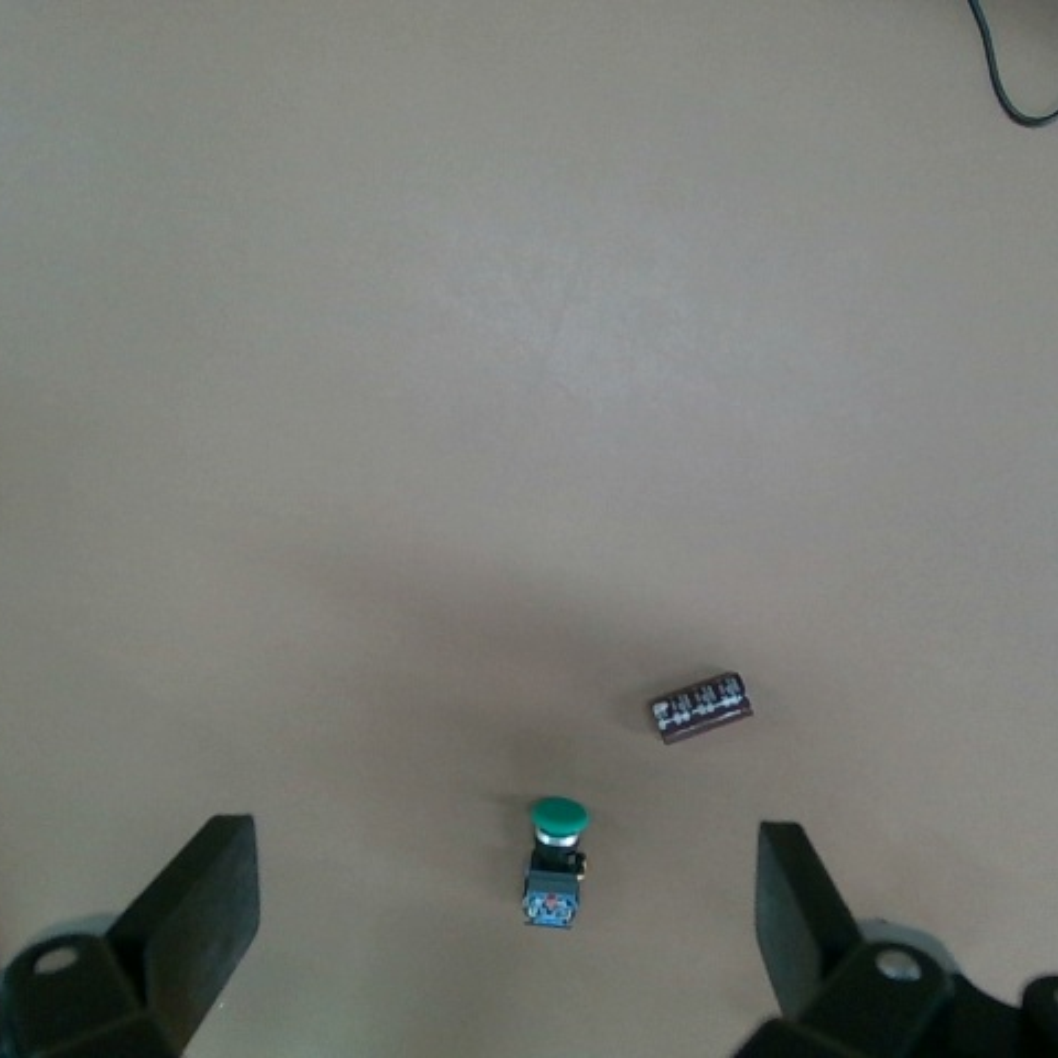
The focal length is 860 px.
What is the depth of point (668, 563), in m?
0.566
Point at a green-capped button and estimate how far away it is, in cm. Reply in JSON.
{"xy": [558, 816], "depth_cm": 56.0}
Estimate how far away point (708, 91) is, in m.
0.533
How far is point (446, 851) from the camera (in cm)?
59.0
